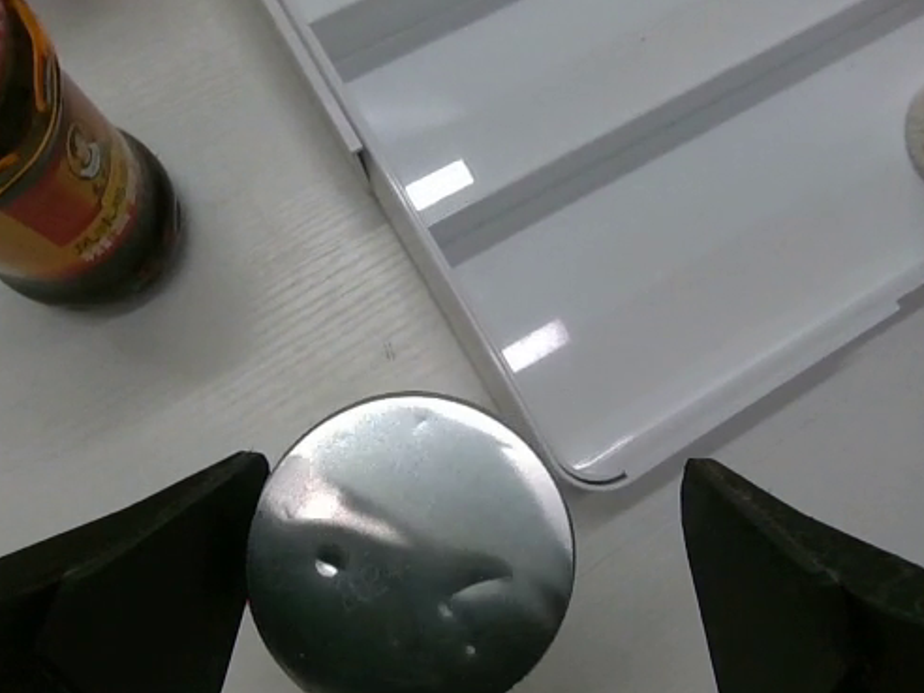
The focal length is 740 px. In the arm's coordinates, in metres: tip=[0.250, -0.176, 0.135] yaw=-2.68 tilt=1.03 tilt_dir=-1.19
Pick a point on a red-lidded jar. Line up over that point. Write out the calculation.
Red-lidded jar: pixel (30, 184)
Where the gripper would land: (472, 473)
Error right in the picture ≈ -0.106 m
Error up in the picture ≈ 0.070 m
Picture right, in the arm's axes = (cos(yaw), sin(yaw)) = (cos(-2.68), sin(-2.68)) = (-0.895, -0.445)
Picture up, in the arm's axes = (-sin(yaw), cos(yaw)) = (0.445, -0.895)
Move = error right * picture right + error up * picture up = -0.106 * (-0.895, -0.445) + 0.070 * (0.445, -0.895) = (0.126, -0.015) m
Goal = tip + move = (0.250, -0.176) + (0.126, -0.015) = (0.376, -0.191) m
Length of the move = sqrt(0.126^2 + (-0.015)^2) = 0.127 m
Lined up already (within 0.02 m)? 0.127 >= 0.02, so no
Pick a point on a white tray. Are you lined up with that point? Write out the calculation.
White tray: pixel (628, 139)
Where the gripper would land: (472, 473)
Error right in the picture ≈ 0.071 m
Error up in the picture ≈ 0.133 m
Picture right, in the arm's axes = (cos(yaw), sin(yaw)) = (cos(-2.68), sin(-2.68)) = (-0.895, -0.445)
Picture up, in the arm's axes = (-sin(yaw), cos(yaw)) = (0.445, -0.895)
Move = error right * picture right + error up * picture up = 0.071 * (-0.895, -0.445) + 0.133 * (0.445, -0.895) = (-0.004, -0.151) m
Goal = tip + move = (0.250, -0.176) + (-0.004, -0.151) = (0.246, -0.327) m
Length of the move = sqrt((-0.004)^2 + (-0.151)^2) = 0.151 m
Lined up (within 0.02 m)? 0.151 >= 0.02, so no
